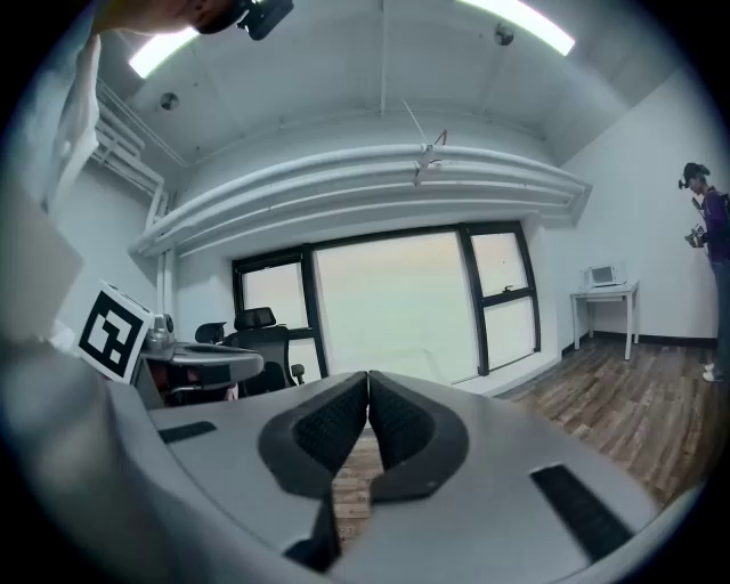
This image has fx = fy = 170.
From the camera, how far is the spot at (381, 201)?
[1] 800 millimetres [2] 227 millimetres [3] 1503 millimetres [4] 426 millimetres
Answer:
3
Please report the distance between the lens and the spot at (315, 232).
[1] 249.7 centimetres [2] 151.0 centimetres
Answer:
2
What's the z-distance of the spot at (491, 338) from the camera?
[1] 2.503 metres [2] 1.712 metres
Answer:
2
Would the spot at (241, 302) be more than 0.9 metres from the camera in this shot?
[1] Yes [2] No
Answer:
1
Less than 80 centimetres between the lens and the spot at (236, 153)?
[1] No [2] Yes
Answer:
1
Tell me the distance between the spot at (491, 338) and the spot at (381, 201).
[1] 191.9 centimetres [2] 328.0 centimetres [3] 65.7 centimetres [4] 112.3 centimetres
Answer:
1
